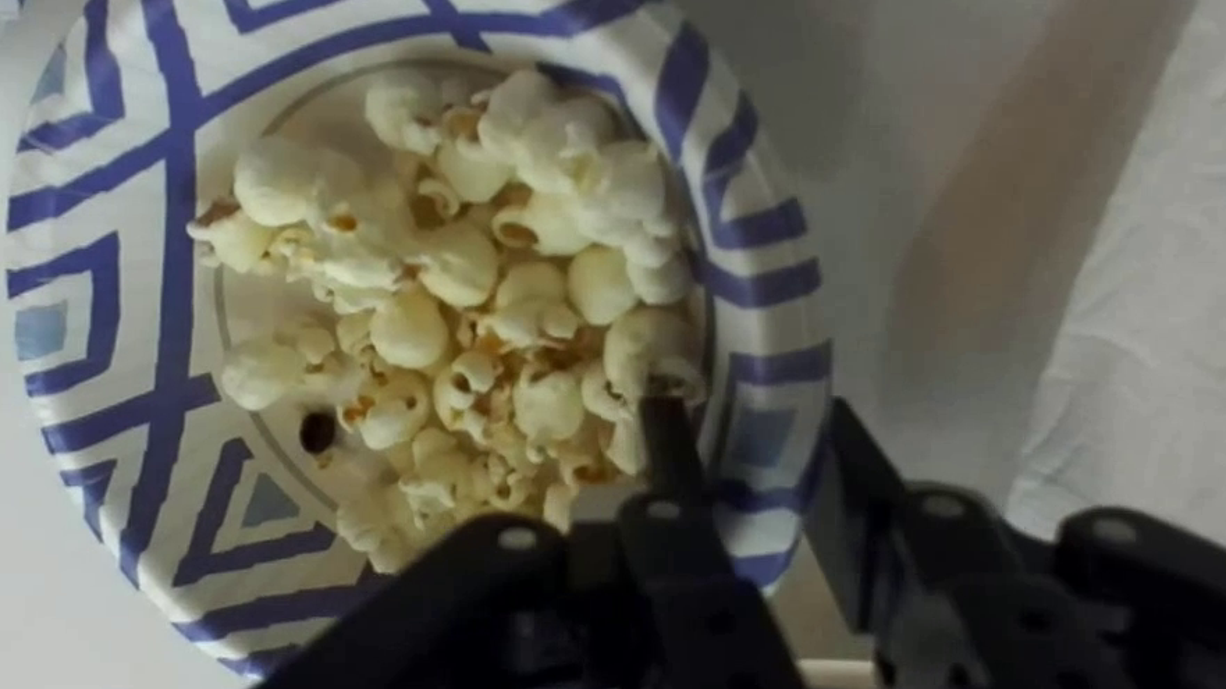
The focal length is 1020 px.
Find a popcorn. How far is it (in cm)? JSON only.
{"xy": [603, 295], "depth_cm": 17.1}
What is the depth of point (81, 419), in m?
0.198
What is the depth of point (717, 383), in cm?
15.8
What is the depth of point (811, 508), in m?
0.159
